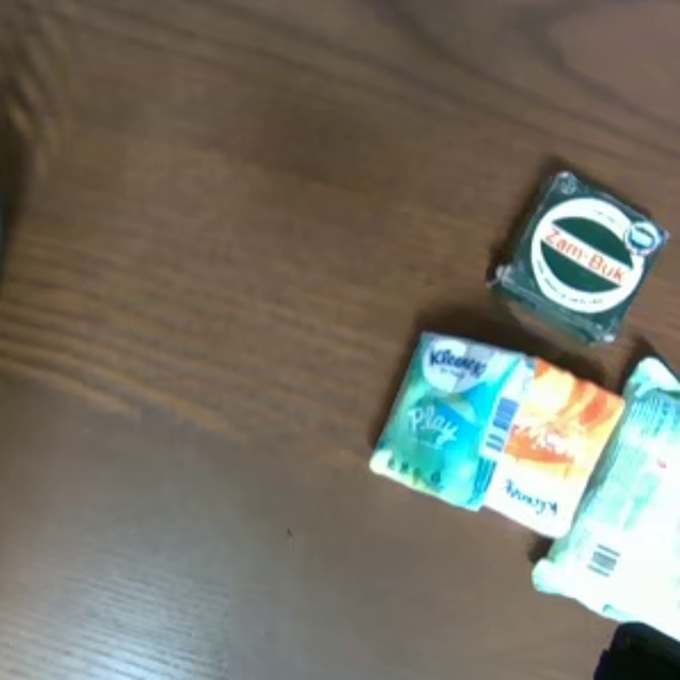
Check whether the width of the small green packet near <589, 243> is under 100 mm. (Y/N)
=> Y
